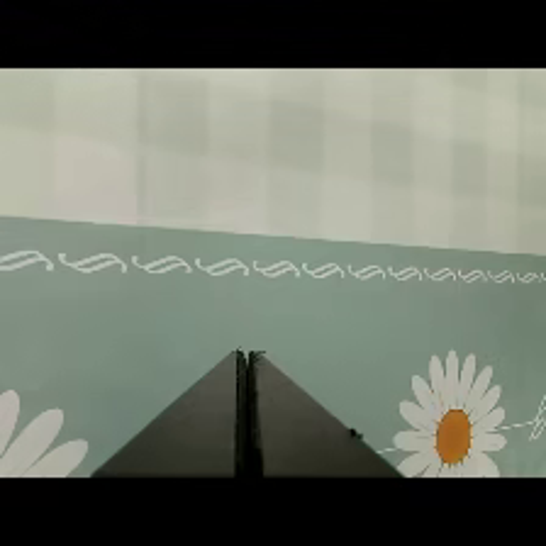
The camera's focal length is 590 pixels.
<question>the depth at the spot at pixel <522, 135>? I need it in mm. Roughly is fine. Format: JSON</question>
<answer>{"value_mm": 457}</answer>
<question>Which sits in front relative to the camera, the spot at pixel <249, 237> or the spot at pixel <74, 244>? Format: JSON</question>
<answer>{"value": "spot at pixel <74, 244>"}</answer>
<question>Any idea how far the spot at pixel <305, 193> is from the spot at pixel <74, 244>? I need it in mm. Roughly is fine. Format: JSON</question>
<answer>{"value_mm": 138}</answer>
